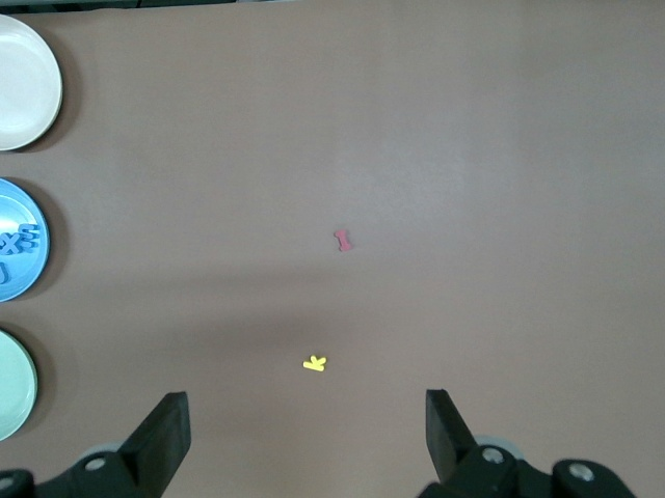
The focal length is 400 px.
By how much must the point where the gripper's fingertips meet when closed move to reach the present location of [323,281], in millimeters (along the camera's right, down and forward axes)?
(-6, -11, 464)

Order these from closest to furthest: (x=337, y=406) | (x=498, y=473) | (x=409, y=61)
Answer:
(x=498, y=473)
(x=409, y=61)
(x=337, y=406)

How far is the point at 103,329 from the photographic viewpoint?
0.644 metres

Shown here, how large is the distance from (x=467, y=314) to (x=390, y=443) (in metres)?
0.242

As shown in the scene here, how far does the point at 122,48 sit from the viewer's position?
0.611 metres

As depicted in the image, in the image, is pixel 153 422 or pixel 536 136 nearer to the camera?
pixel 153 422

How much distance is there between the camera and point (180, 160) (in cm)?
62.1

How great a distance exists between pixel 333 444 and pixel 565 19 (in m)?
0.745

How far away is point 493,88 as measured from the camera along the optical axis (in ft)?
1.969

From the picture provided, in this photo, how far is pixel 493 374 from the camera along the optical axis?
0.631 meters

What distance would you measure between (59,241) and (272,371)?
1.308 ft

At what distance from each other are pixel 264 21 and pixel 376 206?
0.328 meters

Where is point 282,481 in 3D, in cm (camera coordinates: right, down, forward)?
(-8.6, 38.0, 65.4)

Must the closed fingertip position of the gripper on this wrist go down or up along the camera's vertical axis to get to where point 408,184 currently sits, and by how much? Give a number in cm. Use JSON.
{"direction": "up", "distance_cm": 16.1}

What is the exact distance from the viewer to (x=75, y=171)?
62.6 cm

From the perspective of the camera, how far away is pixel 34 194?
24.84 inches

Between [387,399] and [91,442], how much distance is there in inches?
19.35

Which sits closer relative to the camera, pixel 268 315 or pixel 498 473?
pixel 498 473

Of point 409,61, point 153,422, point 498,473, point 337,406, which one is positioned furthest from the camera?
point 337,406

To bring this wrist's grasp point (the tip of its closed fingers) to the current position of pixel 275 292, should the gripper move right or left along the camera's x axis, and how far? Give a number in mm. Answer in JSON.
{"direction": "left", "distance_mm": 81}

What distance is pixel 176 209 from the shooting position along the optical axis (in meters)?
0.626

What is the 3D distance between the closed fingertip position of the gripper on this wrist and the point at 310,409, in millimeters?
519

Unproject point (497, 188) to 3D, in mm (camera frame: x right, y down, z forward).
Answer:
(248, -95, 611)

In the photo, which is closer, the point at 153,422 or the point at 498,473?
the point at 498,473

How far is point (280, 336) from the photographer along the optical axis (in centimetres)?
63.6

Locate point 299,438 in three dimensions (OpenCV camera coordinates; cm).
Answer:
(-5.6, 30.4, 64.8)

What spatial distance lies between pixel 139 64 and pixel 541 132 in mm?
622
